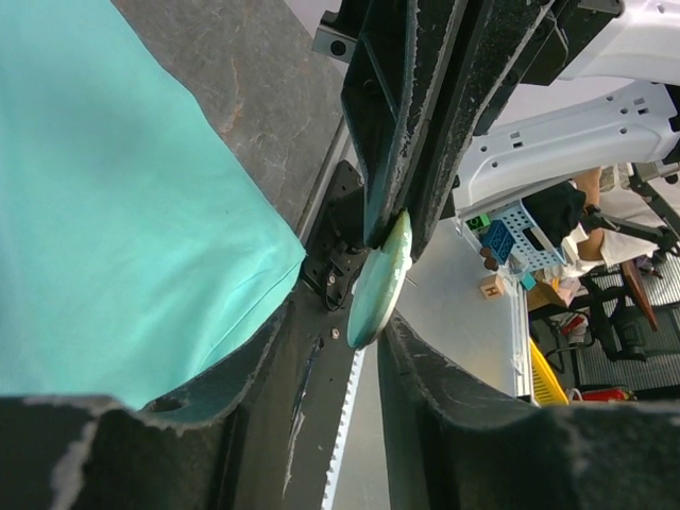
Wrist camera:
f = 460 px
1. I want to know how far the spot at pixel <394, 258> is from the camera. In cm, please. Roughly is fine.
12 cm from the camera.
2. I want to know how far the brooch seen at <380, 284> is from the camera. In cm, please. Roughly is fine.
12 cm from the camera.
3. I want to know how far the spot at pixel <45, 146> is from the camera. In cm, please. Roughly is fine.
30 cm from the camera.
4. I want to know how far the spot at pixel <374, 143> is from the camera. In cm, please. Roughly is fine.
15 cm from the camera.
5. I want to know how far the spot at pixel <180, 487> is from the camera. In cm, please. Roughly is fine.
5 cm from the camera.
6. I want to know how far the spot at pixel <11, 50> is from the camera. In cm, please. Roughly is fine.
31 cm from the camera.
